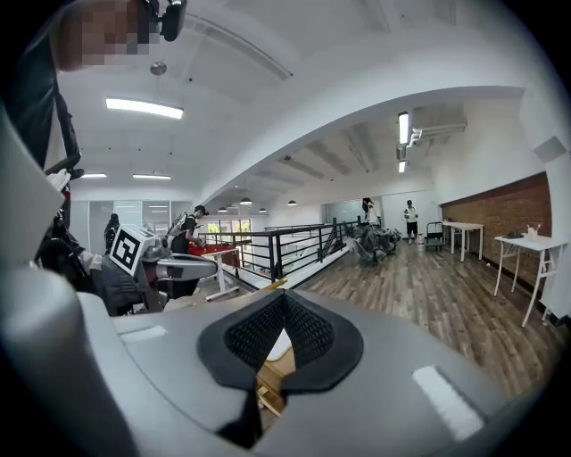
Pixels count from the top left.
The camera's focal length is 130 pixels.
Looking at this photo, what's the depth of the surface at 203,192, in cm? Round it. That's 441 centimeters.
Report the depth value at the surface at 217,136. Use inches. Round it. That's 123 inches.
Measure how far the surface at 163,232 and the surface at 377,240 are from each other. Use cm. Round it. About 728 centimeters, straight-line.
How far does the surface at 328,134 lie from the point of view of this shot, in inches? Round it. Close to 56 inches.
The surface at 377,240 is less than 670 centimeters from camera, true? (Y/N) Y
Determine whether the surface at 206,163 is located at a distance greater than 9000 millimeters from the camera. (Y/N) N
